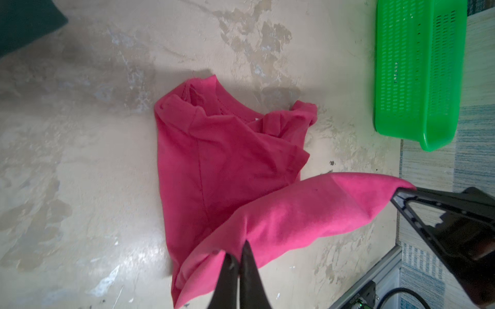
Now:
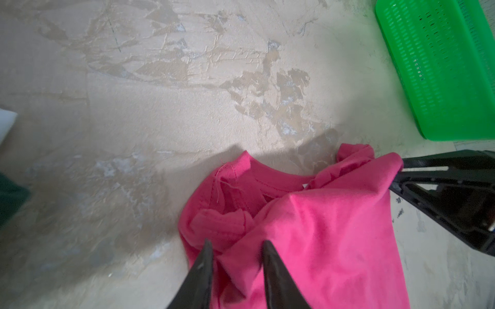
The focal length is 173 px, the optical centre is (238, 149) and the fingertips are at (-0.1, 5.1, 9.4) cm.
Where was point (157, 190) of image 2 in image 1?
[148, 69]
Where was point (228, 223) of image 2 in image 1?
[185, 106]
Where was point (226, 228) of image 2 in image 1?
[183, 108]
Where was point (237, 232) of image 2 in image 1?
[190, 113]
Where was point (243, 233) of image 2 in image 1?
[193, 115]
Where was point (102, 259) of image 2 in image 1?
[103, 97]
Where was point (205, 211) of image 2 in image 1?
[173, 95]
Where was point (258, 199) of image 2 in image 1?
[216, 111]
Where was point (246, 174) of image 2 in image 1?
[210, 90]
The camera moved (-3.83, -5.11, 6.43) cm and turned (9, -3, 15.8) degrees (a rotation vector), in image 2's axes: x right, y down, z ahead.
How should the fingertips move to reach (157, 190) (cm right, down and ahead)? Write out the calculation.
In image 1: (148, 69)
Lens distortion: small, but non-square pixels can throw off triangulation
Estimated depth ~ 13.2 cm
Right of the camera ~ -6.2 cm
Down from the camera ~ 2.9 cm
From the fingertips = (right, down, depth) - fingertips = (-6.2, 2.9, 13.2) - (-0.1, 5.1, 9.4) = (-6.1, -2.2, 3.8) cm
Is that point where the fingertips would close? no
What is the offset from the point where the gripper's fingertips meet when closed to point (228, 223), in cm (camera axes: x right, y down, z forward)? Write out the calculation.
In image 1: (185, 106)
Lens distortion: small, but non-square pixels can throw off triangulation
Estimated depth ~ 11.8 cm
Right of the camera ~ -0.7 cm
Down from the camera ~ 4.7 cm
From the fingertips = (right, down, depth) - fingertips = (-0.7, 4.7, 11.8) - (-0.1, 5.1, 9.4) = (-0.6, -0.4, 2.4) cm
Is that point where the fingertips would close? no
